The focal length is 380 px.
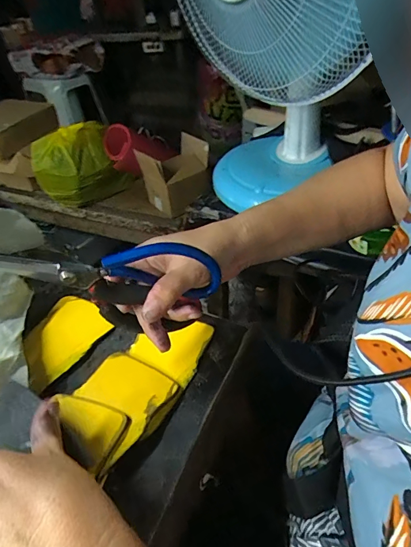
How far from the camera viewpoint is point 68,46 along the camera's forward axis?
69.15 inches

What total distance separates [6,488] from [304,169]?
2.199 ft

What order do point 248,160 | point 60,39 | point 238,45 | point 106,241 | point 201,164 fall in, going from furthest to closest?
point 60,39 → point 106,241 → point 201,164 → point 248,160 → point 238,45

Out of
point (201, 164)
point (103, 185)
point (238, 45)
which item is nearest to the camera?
point (238, 45)

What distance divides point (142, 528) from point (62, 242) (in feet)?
3.793

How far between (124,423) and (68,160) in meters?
0.854

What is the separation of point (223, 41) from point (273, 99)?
0.360ft

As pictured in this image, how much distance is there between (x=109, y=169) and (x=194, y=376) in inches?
32.99

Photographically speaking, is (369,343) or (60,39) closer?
(369,343)

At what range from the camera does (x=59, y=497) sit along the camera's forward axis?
0.666 ft

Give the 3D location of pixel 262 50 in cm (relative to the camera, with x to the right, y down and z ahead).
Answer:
(7.6, -29.8, 50.9)

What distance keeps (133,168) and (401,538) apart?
1.080 metres

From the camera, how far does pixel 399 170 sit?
0.322 metres

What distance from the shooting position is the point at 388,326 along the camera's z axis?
0.250 metres

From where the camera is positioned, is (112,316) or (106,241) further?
(106,241)

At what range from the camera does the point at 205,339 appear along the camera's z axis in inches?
15.67

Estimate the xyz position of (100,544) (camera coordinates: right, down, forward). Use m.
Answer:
(-0.053, 0.136, 0.192)

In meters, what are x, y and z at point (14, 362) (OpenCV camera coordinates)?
(-0.178, 0.083, 0.355)

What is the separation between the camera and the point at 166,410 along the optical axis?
343 mm

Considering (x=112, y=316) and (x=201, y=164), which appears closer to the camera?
(x=112, y=316)

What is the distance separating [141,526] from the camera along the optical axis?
0.923ft

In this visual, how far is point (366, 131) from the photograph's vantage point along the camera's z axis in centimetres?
73.9

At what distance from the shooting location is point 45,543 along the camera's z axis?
18.9cm
